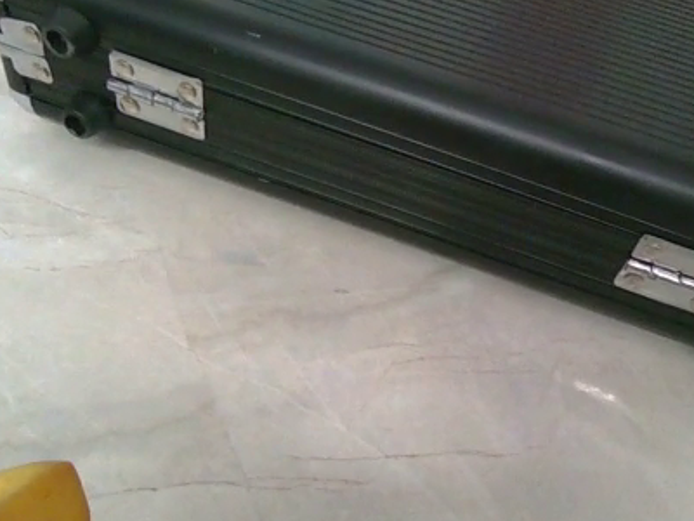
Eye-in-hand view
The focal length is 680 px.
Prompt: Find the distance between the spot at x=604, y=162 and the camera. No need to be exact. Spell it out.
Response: Eighteen centimetres

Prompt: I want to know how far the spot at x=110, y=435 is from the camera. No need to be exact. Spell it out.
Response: Eighteen centimetres

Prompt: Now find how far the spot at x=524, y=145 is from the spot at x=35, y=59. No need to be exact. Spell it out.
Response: Sixteen centimetres

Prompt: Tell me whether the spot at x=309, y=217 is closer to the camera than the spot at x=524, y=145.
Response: No

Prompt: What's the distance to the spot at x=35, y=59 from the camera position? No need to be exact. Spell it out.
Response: Twenty-three centimetres

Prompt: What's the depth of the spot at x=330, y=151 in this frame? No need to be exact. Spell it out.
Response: Twenty-one centimetres

